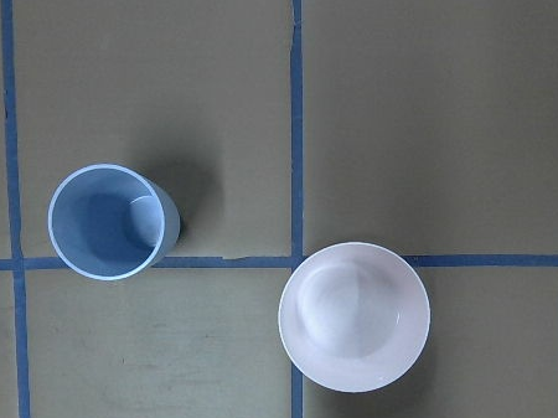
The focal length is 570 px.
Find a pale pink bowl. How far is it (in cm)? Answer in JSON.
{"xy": [355, 314], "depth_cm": 49.1}
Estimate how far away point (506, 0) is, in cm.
47.0
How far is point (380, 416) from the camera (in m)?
0.502
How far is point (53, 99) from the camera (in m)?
0.481
